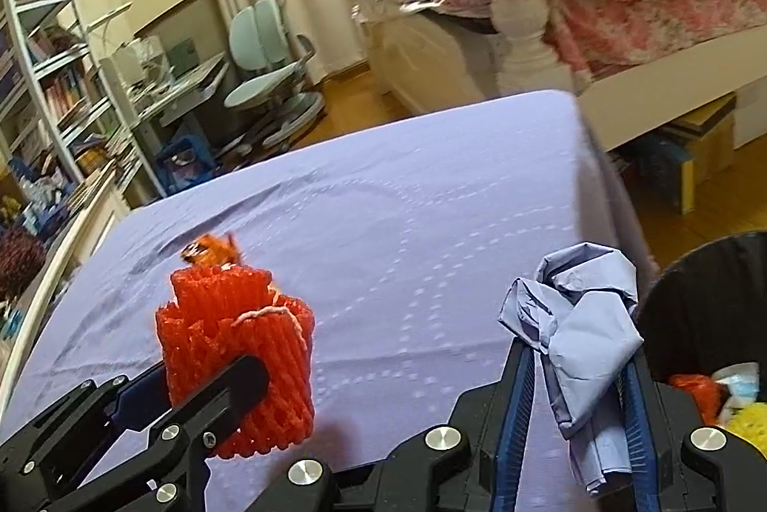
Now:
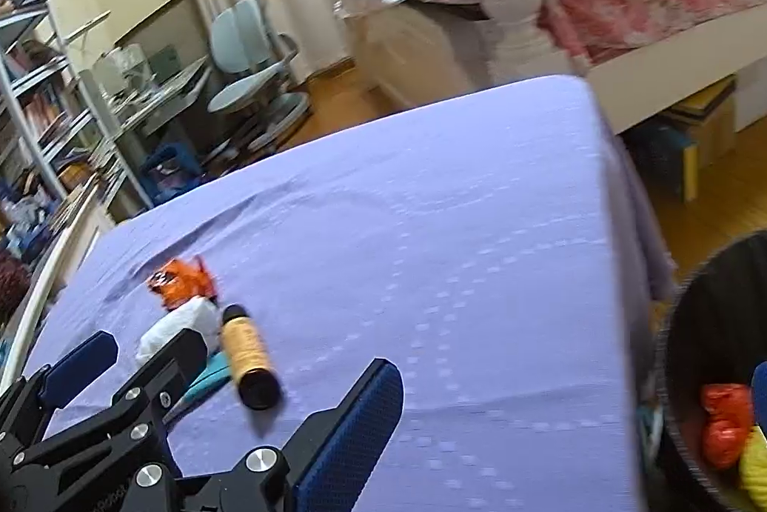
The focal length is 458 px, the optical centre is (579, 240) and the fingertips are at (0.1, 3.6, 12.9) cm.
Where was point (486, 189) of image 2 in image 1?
[481, 184]
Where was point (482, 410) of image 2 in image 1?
[461, 353]
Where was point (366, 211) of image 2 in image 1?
[380, 200]
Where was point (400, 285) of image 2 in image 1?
[404, 260]
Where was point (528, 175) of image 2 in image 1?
[518, 173]
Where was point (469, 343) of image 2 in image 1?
[456, 304]
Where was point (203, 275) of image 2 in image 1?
[233, 248]
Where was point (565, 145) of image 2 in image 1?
[550, 150]
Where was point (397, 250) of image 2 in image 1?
[403, 232]
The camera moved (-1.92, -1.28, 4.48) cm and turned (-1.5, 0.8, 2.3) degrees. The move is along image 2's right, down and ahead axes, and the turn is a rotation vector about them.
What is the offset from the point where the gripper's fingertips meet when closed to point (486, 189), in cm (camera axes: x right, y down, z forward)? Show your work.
Match in image 1: (481, 184)
Lens distortion: too large to triangulate
Estimated depth ≈ 24.5 cm
Right of the camera = (x - centre x) * depth / focal length = (486 - 579) * 24.5 / 458 = -5.0 cm
Down from the camera = (y - centre y) * depth / focal length = (189 - 240) * 24.5 / 458 = -2.7 cm
Offset = (right, down, depth) - fingertips = (-5.0, -2.7, 24.5) - (0.1, 3.6, 12.9) = (-5.1, -6.3, 11.6) cm
Would closing now pinch that exact spot? no
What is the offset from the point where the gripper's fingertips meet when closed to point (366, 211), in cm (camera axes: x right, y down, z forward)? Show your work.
Match in image 1: (380, 200)
Lens distortion: large, but it mostly cancels out here
Corrected for the turn = (380, 200) rotated by (1.5, -0.8, -2.3) degrees = (370, 196)
Disparity in y = 196 - 211 = -15 px
Pixels from centre = 196 - 240 = -44 px
Depth = (focal length * move down - pixels from centre * move ahead) / disparity = (458 * (-1.28) - (-44) * 4.48) / (-15) = (-586.24 - (-197.12)) / (-15) = -389.12 / (-15) = 25.9 cm
Right of the camera ≈ -13.1 cm
Down from the camera ≈ -1.8 cm
Offset = (right, down, depth) - fingertips = (-13.1, -1.8, 25.9) - (0.1, 3.6, 12.9) = (-13.2, -5.4, 13.0) cm
Would closing now pinch that exact spot? no
